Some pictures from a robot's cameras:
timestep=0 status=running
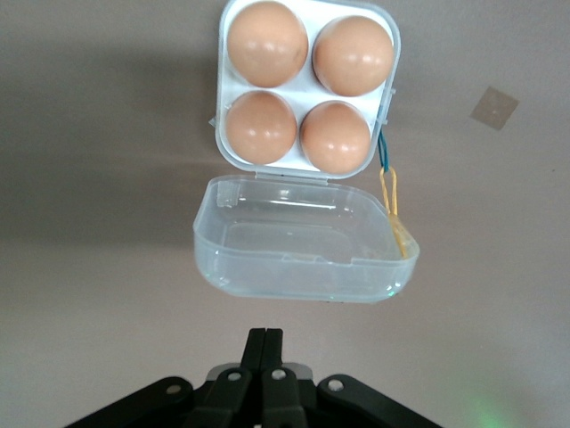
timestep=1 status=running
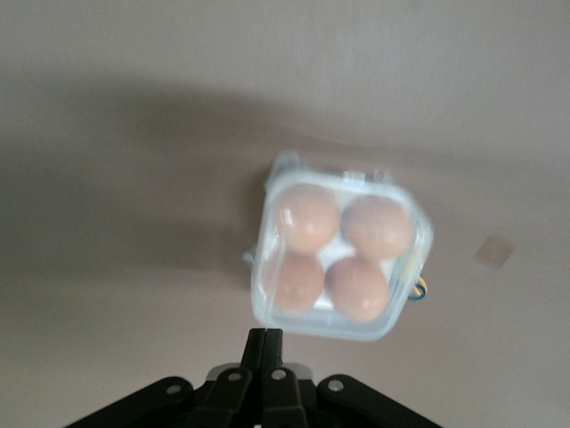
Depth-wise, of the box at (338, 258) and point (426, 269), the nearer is the box at (338, 258).
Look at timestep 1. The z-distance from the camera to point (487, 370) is 335 mm.
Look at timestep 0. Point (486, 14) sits 221 mm from the camera.
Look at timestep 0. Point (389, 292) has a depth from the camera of 154 mm.
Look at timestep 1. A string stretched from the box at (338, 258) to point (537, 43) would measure 192 mm.
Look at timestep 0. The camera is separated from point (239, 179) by 219 mm.
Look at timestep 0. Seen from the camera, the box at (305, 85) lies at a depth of 201 mm.
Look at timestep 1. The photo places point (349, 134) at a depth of 239 mm.
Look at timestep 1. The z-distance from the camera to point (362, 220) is 209 mm.
